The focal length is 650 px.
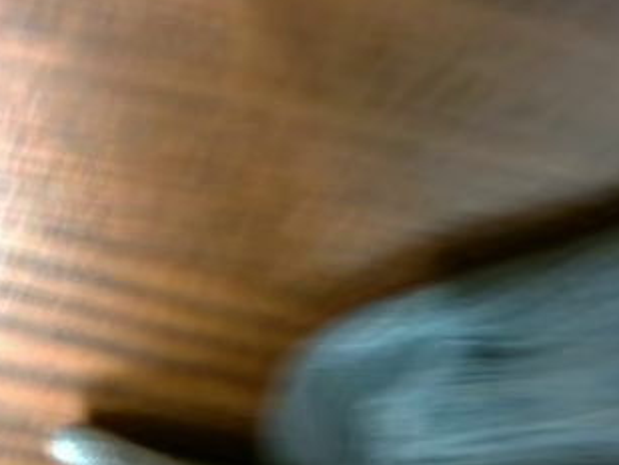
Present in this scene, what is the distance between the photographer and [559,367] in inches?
3.31

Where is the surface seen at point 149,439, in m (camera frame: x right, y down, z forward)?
(-0.023, 0.029, 0.090)

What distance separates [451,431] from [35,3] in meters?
0.071

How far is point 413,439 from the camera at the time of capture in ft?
0.286

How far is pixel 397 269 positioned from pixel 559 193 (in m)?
0.020

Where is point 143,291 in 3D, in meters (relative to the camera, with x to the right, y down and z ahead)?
(-0.020, 0.007, 0.078)

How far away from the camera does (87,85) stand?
0.065m

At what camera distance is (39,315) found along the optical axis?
0.078 m

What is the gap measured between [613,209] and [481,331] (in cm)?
2.0

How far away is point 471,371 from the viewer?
8.3 centimetres

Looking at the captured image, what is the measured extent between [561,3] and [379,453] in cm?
5.8

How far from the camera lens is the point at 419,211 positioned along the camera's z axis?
76mm

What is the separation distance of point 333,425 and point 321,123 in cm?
4.0

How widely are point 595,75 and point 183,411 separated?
0.211 feet

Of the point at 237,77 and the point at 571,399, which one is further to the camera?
the point at 571,399

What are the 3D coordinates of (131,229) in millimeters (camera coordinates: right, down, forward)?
(-21, 0, 73)

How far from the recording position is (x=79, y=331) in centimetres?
8.0

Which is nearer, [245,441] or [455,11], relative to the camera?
[455,11]

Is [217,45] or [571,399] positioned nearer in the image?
[217,45]

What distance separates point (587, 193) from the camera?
0.254 feet

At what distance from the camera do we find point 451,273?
0.080m
